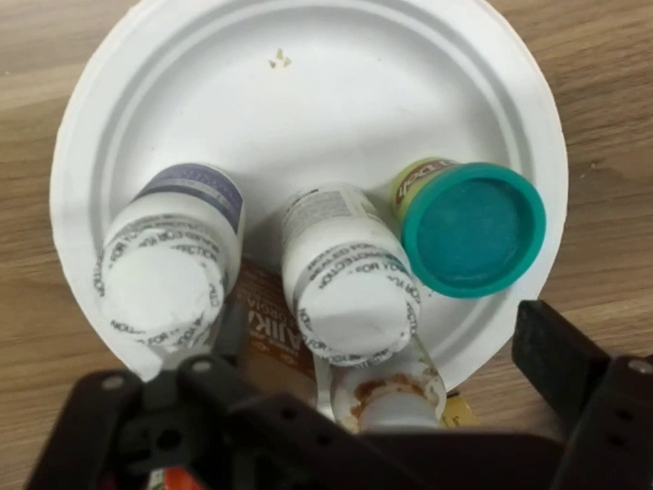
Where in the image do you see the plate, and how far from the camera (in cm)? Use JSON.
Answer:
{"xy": [294, 112], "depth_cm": 21.4}

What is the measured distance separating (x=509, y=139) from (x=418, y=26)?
62 millimetres

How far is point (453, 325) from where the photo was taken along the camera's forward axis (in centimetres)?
25.6

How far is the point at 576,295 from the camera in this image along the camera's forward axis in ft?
0.86

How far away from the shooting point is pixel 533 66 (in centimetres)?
20.1

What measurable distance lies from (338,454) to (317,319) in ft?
0.25

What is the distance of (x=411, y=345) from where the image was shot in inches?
7.41

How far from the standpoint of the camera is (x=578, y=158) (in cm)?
23.6

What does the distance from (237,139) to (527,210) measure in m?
0.12

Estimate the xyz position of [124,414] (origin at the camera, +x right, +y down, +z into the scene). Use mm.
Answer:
(-40, 33, 96)

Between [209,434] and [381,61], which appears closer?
[209,434]

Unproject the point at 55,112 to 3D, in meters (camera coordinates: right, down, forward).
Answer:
(-0.115, -0.056, 0.204)

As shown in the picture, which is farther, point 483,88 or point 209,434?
point 483,88

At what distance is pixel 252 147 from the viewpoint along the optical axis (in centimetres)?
21.7

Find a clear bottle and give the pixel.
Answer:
[379,388]

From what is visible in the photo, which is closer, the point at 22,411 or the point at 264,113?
the point at 264,113

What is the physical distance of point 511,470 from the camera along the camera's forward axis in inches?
3.48

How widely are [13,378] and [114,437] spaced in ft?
0.66

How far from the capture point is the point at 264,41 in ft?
0.65
